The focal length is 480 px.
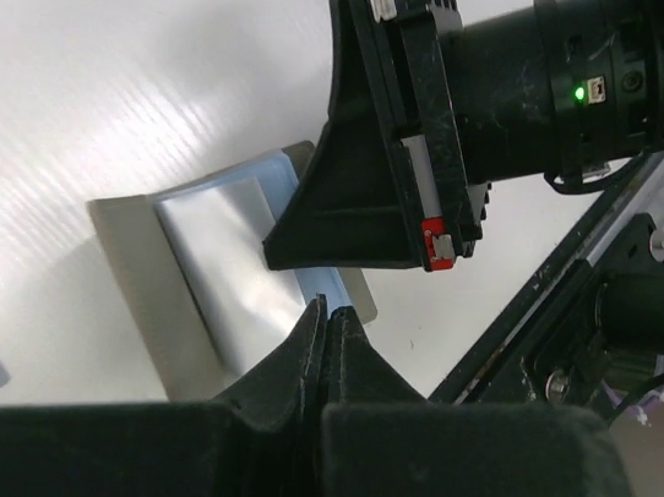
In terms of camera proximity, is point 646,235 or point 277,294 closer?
point 277,294

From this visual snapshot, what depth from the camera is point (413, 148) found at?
154 mm

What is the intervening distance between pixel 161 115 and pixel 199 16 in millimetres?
56

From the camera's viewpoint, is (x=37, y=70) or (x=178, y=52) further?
(x=178, y=52)

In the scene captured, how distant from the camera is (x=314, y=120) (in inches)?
10.81

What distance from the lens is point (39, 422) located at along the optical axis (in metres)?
0.03

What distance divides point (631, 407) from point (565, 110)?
37.4 centimetres

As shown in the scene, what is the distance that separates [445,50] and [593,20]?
4.3 cm

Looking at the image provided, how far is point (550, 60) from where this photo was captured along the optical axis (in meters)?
0.14

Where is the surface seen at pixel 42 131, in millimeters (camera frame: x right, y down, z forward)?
(-126, -51, 215)

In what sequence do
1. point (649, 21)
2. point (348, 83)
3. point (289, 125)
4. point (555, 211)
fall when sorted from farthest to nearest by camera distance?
point (555, 211) > point (289, 125) > point (348, 83) > point (649, 21)

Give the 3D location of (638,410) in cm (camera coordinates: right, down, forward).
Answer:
(27.1, 14.4, 40.4)

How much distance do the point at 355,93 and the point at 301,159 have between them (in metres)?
0.08

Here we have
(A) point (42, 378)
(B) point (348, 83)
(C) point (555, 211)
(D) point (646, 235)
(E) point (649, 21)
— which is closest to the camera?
(E) point (649, 21)

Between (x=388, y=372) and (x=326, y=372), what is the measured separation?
0.039ft

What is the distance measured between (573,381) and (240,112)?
31.2 cm

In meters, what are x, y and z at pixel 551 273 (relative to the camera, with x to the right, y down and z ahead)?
(0.174, 0.020, 0.369)

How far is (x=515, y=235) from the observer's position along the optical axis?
0.35m

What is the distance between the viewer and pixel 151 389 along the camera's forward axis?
0.761 ft

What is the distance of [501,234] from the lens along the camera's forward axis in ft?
1.12

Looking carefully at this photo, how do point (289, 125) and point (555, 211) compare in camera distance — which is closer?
point (289, 125)

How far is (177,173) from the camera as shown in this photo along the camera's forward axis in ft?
0.79

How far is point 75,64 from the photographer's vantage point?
221 mm
